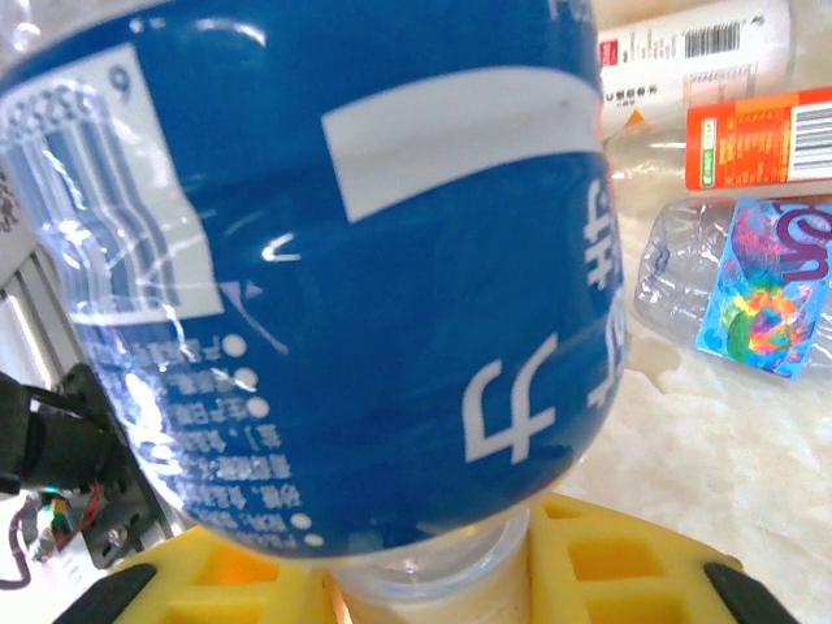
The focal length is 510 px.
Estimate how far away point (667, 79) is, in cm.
29.9
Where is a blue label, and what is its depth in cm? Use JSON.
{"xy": [325, 220], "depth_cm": 4.4}
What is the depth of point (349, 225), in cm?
4.5
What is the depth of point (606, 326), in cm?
6.0
